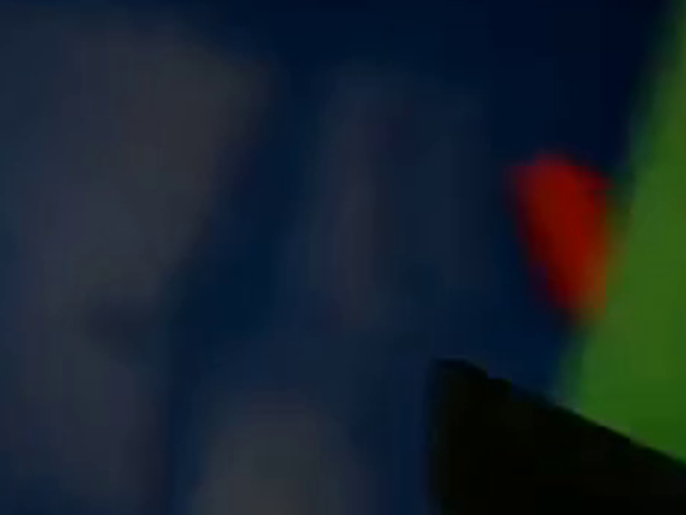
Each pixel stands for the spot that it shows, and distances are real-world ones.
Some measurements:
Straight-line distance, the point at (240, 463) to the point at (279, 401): 3 cm.
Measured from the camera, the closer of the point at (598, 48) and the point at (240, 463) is the point at (240, 463).
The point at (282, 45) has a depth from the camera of 43 cm.
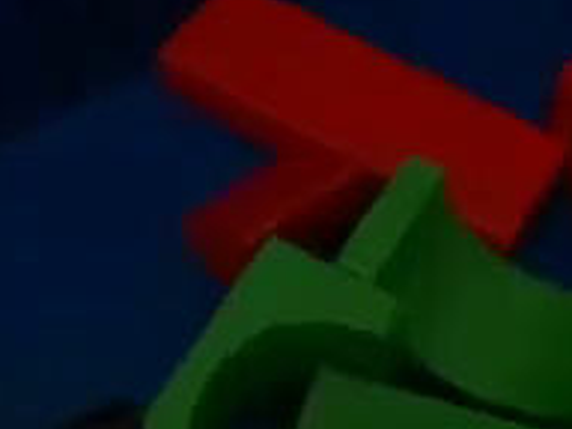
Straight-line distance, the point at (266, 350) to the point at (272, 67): 7 cm.
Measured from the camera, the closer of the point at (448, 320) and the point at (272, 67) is the point at (448, 320).
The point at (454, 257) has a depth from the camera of 18 cm.
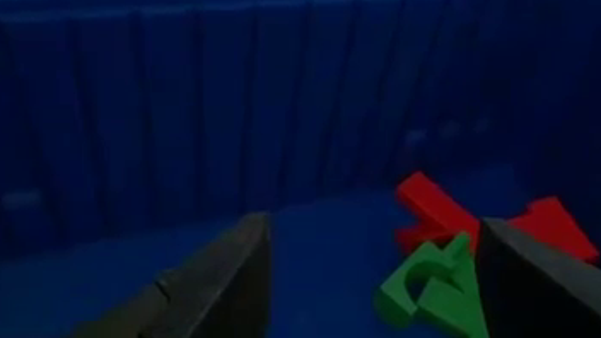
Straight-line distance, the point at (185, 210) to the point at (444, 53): 22 cm.
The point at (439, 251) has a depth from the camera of 42 cm.
